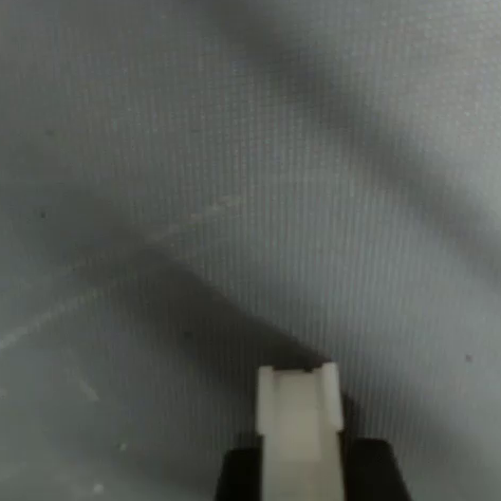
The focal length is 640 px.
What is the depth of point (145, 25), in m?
0.079
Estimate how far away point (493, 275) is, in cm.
9.4
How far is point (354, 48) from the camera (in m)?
0.080
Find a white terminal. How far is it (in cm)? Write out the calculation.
Location: (299, 415)
Edges: (259, 432), (339, 431)
Apparent size = √((339 - 259)² + (432 - 431)²) = 80 px
True size ≈ 1.2 cm
Depth = focal length · true size / apparent size = 640 · 1.2 / 80 = 9.6 cm
